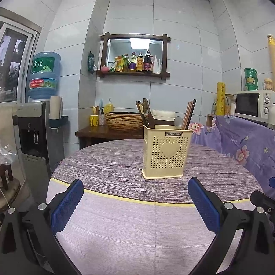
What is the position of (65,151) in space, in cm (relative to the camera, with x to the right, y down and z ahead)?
(-66.4, 13.0, 106.5)

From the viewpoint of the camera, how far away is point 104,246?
5.95 inches

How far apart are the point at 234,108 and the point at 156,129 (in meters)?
1.107

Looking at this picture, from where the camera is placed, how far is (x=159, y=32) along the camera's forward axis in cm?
113.1

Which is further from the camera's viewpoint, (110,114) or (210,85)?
(210,85)

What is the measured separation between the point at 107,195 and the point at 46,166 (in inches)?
31.35

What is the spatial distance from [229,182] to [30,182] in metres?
1.400

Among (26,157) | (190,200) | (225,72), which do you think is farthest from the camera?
(225,72)

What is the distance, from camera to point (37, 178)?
813mm

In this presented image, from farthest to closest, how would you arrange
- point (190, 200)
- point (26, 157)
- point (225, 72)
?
1. point (225, 72)
2. point (26, 157)
3. point (190, 200)

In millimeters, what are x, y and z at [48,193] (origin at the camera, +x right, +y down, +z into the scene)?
(-231, 143, 257)

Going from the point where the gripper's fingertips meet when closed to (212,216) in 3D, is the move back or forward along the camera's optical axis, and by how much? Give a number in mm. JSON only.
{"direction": "back", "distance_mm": 68}

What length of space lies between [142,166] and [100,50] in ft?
4.609

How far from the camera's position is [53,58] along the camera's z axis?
70.6cm

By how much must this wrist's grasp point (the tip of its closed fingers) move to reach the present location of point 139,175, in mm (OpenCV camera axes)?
(7, 79, 262)

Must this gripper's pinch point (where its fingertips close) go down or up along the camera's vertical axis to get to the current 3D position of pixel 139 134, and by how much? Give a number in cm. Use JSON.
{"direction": "up", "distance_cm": 5.9}

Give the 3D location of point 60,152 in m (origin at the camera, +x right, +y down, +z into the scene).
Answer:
(-0.680, 0.127, 0.999)

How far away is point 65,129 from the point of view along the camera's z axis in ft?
3.324

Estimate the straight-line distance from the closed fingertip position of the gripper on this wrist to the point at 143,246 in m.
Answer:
0.144

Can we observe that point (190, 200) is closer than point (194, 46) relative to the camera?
Yes

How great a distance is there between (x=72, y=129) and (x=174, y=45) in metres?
1.403

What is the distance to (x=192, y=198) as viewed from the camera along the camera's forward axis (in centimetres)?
9.5

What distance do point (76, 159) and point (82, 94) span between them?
77.2cm

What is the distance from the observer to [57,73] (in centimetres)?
82.6

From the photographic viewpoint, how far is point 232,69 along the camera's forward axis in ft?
3.233

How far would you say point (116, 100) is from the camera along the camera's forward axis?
4.409 feet

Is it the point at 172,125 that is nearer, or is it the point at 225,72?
the point at 172,125
